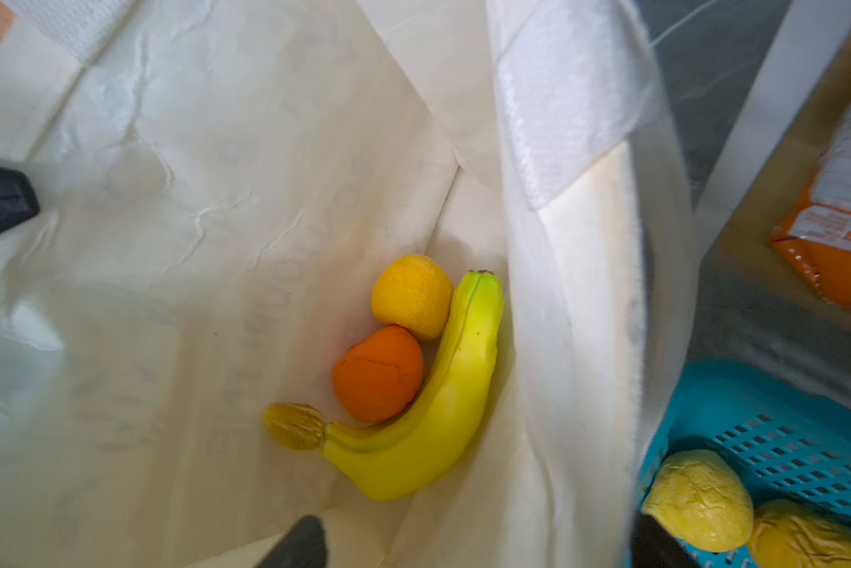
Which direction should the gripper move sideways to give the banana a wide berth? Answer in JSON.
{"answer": "right"}
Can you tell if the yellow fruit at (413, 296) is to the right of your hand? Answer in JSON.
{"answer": false}
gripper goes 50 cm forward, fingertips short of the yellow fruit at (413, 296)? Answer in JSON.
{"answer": false}
